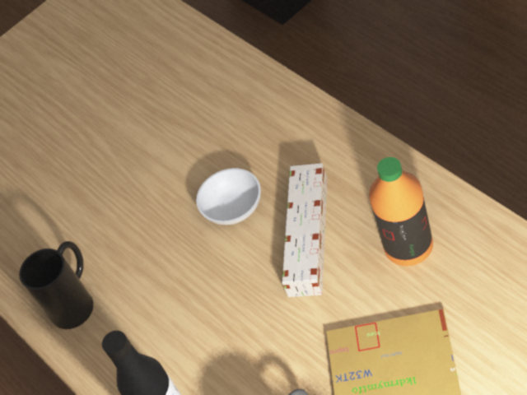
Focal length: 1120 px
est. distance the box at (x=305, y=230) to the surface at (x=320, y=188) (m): 0.07
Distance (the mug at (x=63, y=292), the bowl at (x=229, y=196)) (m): 0.29
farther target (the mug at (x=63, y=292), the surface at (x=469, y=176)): surface at (x=469, y=176)
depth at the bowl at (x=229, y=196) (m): 1.67
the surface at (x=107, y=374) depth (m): 1.54
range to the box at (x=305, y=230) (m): 1.55
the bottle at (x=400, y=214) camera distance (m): 1.43
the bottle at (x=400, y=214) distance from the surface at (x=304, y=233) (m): 0.17
